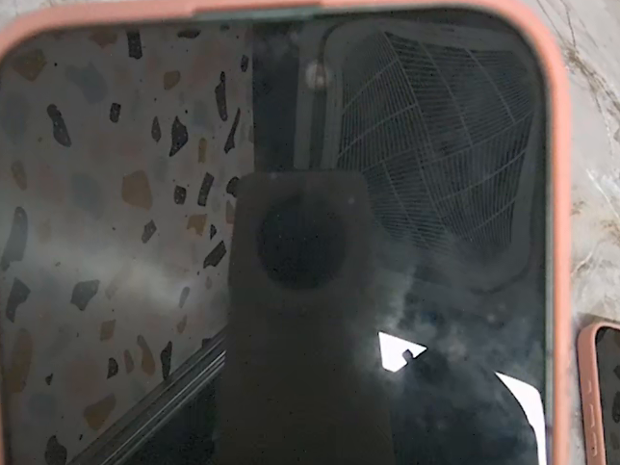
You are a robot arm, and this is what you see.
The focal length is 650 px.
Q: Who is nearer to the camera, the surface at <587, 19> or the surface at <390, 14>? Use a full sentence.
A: Of the two, the surface at <587, 19> and the surface at <390, 14>, the one nearest the camera is the surface at <390, 14>.
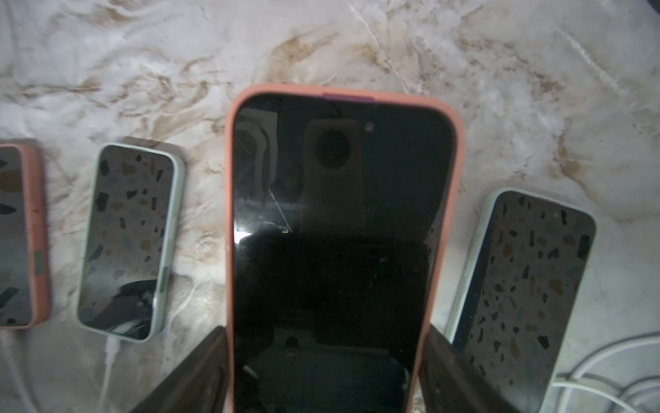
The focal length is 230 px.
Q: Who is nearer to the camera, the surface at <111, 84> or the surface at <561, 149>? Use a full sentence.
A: Of the two, the surface at <111, 84> and the surface at <561, 149>, the one nearest the camera is the surface at <561, 149>.
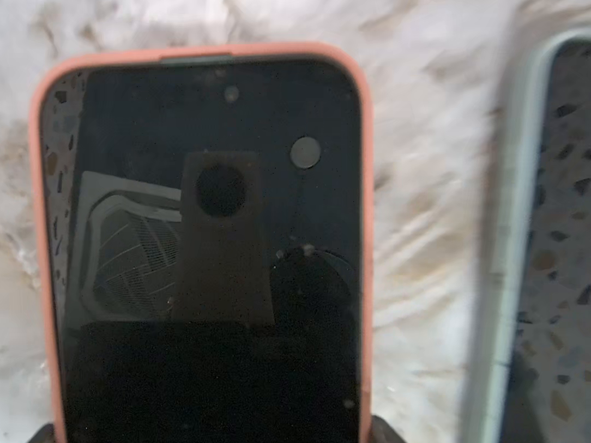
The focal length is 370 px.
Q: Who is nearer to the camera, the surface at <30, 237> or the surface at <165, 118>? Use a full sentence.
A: Of the two, the surface at <30, 237> and the surface at <165, 118>, the one nearest the camera is the surface at <165, 118>.
